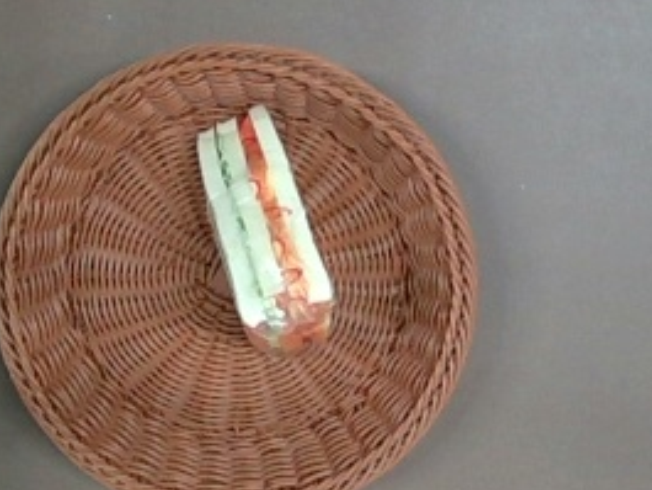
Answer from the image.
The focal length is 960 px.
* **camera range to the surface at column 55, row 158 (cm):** 56.3
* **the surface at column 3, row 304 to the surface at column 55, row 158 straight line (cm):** 9.4
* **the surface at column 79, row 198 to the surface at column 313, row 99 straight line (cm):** 15.9
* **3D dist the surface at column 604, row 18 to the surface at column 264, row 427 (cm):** 33.7
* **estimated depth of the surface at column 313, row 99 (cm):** 57.0
